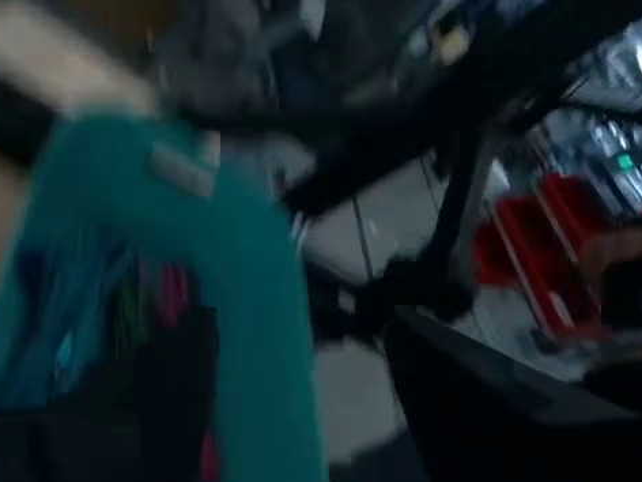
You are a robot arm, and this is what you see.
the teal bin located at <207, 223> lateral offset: left: 0.058 m
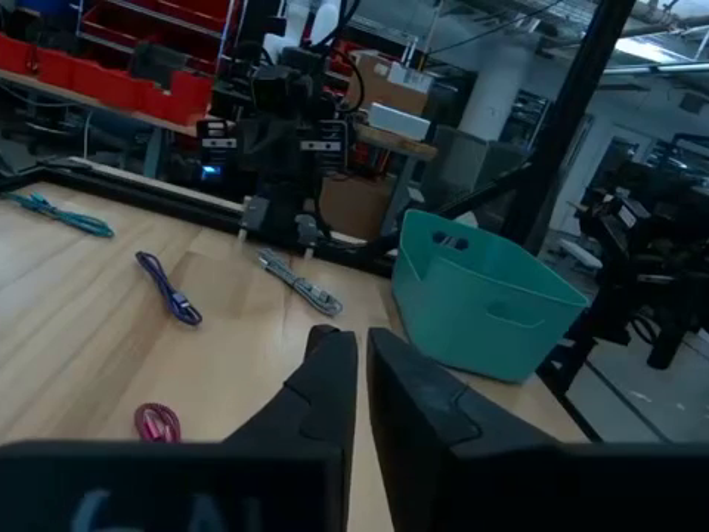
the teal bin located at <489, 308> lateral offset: right: 0.165 m
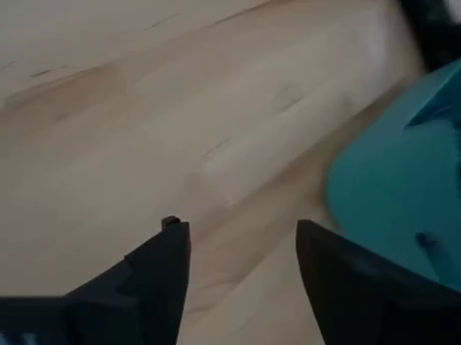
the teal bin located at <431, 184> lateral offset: right: 0.127 m
